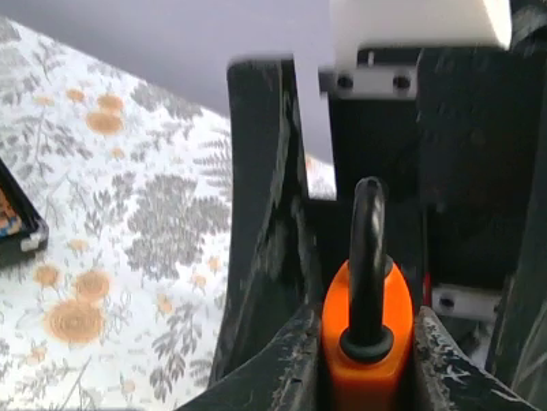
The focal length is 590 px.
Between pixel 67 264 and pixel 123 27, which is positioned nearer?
pixel 67 264

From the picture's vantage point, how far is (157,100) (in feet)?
2.620

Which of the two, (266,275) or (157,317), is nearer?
(266,275)

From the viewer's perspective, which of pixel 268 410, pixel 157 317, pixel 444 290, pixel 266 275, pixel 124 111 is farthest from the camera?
pixel 124 111

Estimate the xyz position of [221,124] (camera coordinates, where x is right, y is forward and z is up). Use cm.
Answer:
(-6.3, 80.2, 10.4)

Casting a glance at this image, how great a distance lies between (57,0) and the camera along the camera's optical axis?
0.829 meters

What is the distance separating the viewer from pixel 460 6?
0.590 ft

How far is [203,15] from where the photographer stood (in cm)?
77.8

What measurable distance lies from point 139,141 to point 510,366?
2.101ft

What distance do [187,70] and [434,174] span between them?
68.7cm

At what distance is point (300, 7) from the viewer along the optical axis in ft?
2.399

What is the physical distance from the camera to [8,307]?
529 mm

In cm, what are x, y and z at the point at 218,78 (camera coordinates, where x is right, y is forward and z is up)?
(-6.8, 82.3, 16.9)

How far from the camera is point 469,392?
8.4cm

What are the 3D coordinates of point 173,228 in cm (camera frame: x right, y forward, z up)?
(-10.1, 64.5, -2.6)

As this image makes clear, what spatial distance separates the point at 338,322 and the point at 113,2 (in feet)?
2.514

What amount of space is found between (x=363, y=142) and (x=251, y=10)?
590mm

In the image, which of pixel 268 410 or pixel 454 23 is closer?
pixel 268 410

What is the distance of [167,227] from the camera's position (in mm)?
645

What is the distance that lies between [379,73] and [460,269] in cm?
7.5

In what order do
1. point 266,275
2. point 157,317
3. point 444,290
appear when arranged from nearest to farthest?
point 266,275
point 444,290
point 157,317

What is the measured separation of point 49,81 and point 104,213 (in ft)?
0.724

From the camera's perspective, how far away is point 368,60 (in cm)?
19.6
